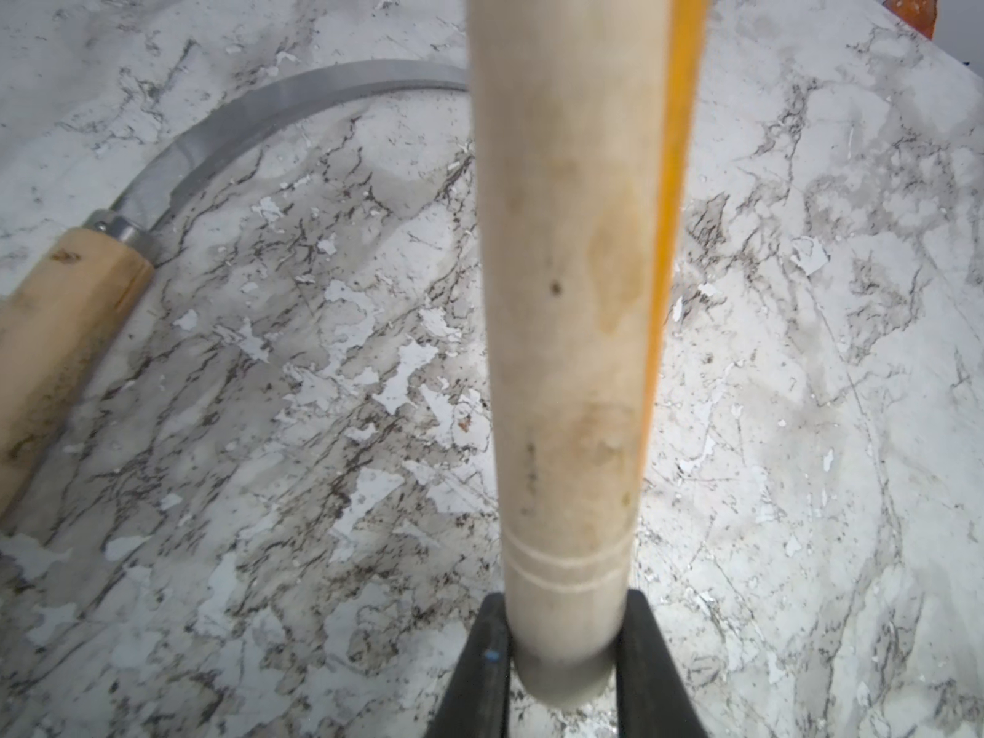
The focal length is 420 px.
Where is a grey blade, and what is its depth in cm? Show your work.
Position in the image: (267, 109)
Edge pixels: (119, 196), (423, 61)
Apparent size = √((423 - 119)² + (196 - 61)²) = 333 px
Real size ≈ 13.1 cm
Distance = focal length × real size / apparent size = 420 × 13.1 / 333 = 16.5 cm
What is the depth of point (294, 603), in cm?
11.5
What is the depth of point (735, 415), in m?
0.168
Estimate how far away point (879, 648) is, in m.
0.148
